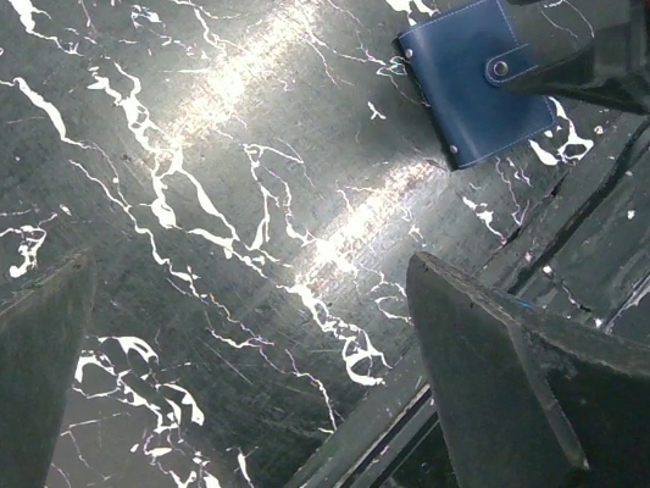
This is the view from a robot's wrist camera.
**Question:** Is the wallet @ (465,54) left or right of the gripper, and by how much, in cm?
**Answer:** right by 14.5 centimeters

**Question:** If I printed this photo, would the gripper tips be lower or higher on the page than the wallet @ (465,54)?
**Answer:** lower

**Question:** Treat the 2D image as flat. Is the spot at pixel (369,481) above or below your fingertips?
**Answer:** below

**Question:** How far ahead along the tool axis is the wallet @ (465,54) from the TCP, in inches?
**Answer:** 8.8 inches

